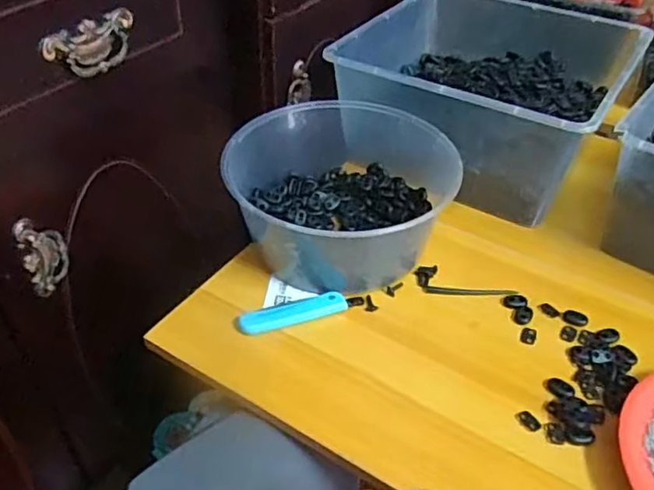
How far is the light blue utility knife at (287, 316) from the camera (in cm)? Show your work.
Edges: (236, 327), (352, 299)
Actual size across the view ≈ 11.1 cm
Size in pixels = √((352 − 236)² + (327 − 299)²) = 119 px
Focal length ≈ 600 px
Depth = focal length × actual size ÷ size in pixels = 600 × 11.1 ÷ 119 = 56.0 cm
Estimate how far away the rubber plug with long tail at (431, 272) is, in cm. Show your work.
Edges: (416, 282), (517, 292)
Actual size across the view ≈ 10.0 cm
Size in pixels = √((517 − 416)² + (292 − 282)²) = 101 px
Depth = focal length × actual size ÷ size in pixels = 600 × 10.0 ÷ 101 = 59.4 cm
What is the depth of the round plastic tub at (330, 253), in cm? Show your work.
Edges: (220, 175), (463, 175)
Actual size across the view ≈ 25.1 cm
Size in pixels = 463 − 220 = 243 px
Depth = focal length × actual size ÷ size in pixels = 600 × 25.1 ÷ 243 = 62.0 cm
